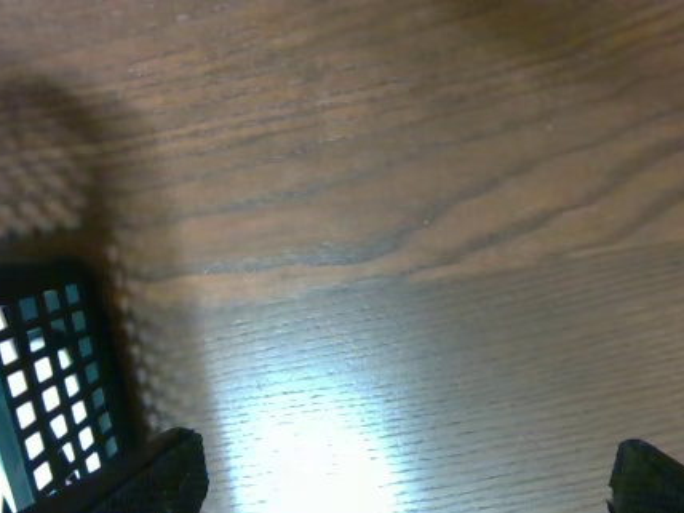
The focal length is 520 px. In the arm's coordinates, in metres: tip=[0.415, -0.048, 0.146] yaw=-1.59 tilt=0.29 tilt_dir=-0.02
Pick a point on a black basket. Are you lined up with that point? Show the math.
Black basket: pixel (27, 312)
Where the gripper would land: (405, 312)
Gap right in the image: about -0.144 m
Gap up in the image: about 0.009 m
Image right, in the arm's axes = (cos(yaw), sin(yaw)) = (cos(-1.59), sin(-1.59)) = (-0.019, -1.000)
Image up, in the arm's axes = (-sin(yaw), cos(yaw)) = (1.000, -0.019)
Move = gap right * image right + gap up * image up = -0.144 * (-0.019, -1.000) + 0.009 * (1.000, -0.019) = (0.012, 0.144) m
Target = tip + move = (0.415, -0.048) + (0.012, 0.144) = (0.427, 0.096) m
Distance to move = sqrt(0.012^2 + 0.144^2) = 0.144 m
Lined up (within 0.02 m)? 0.144 >= 0.02, so no
